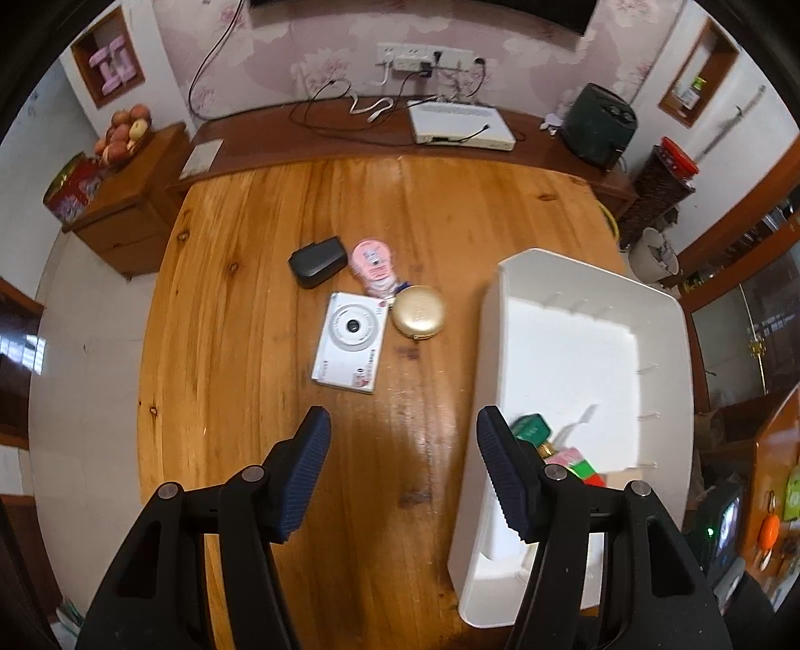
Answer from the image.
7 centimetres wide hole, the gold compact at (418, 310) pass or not yes
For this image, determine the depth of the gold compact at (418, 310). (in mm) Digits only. 294
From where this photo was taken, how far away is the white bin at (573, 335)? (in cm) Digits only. 31.5
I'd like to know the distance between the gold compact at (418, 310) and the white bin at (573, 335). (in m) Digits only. 0.185
